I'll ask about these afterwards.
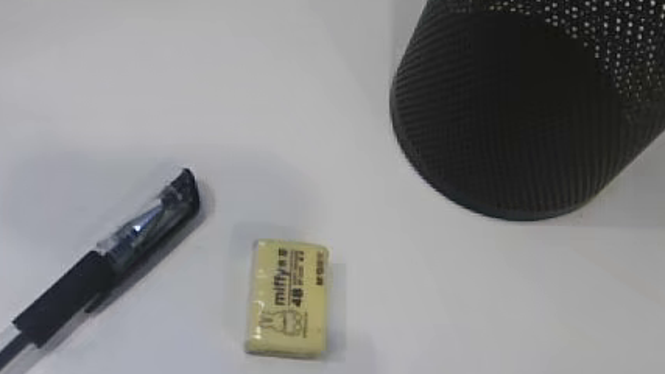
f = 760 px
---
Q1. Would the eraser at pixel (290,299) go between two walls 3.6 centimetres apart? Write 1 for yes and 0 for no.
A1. 1

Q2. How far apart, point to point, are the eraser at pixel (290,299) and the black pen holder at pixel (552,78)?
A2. 8.7 centimetres

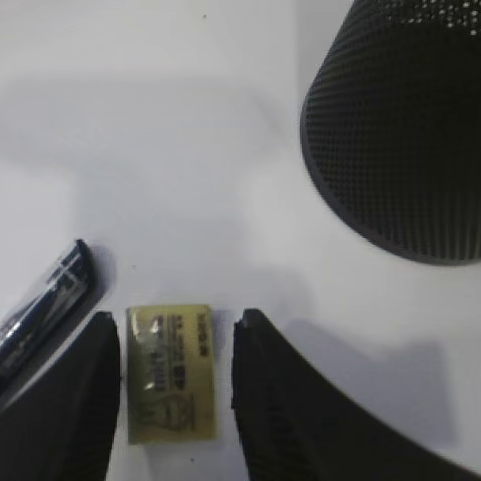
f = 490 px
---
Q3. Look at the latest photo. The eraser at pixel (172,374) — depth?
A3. 12.0 centimetres

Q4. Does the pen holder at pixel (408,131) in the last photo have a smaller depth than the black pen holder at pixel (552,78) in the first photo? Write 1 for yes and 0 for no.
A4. 1

